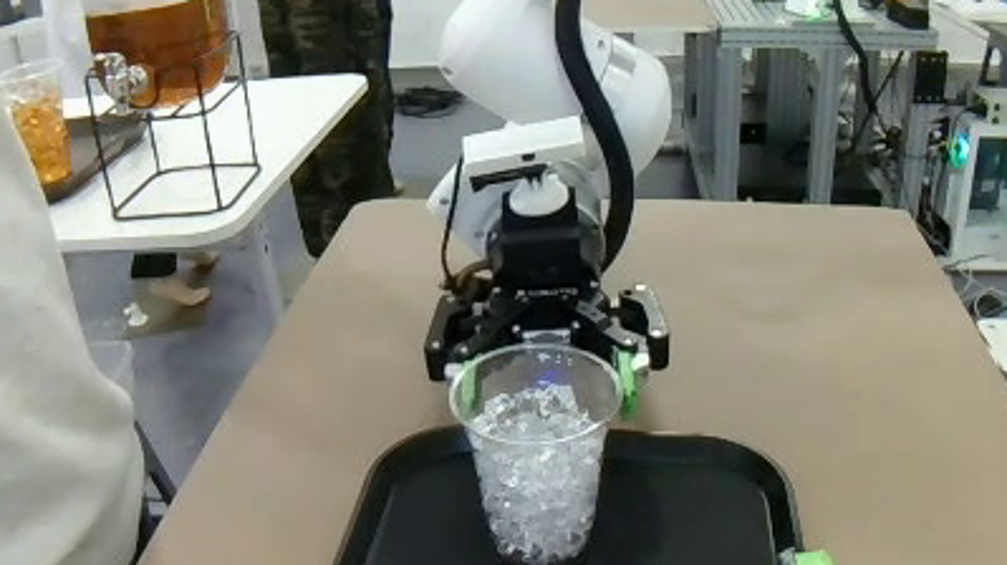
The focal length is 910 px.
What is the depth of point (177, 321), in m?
2.416
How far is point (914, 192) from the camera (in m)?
2.395
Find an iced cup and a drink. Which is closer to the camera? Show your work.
Iced cup: at (533, 404), depth: about 50.1 cm
Drink: at (180, 49), depth: about 85.7 cm
Compare the depths: 50.1 < 85.7
Closer: iced cup
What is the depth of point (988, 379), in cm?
66.1
